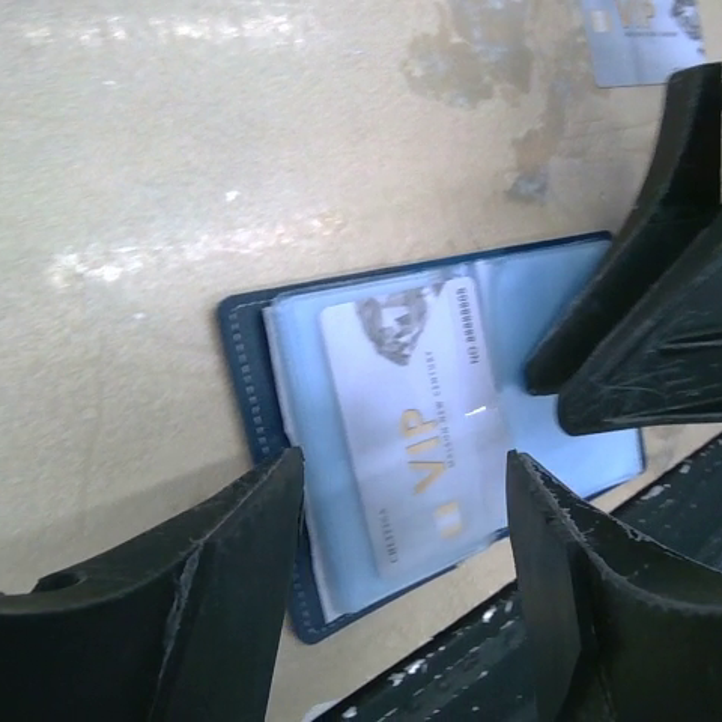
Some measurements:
forward gap from the jaw tips along the gripper's axis to the card holder near (521, 286) ... 79 millimetres.
forward gap from the jaw tips along the gripper's axis to the silvery VIP credit card near (427, 436) ... 28 millimetres.
the card holder near (521, 286) lateral displacement from the jaws ... Right by 39 millimetres.
the silvery VIP credit card near (427, 436) offset left or right of the gripper ... Right by 6 millimetres.
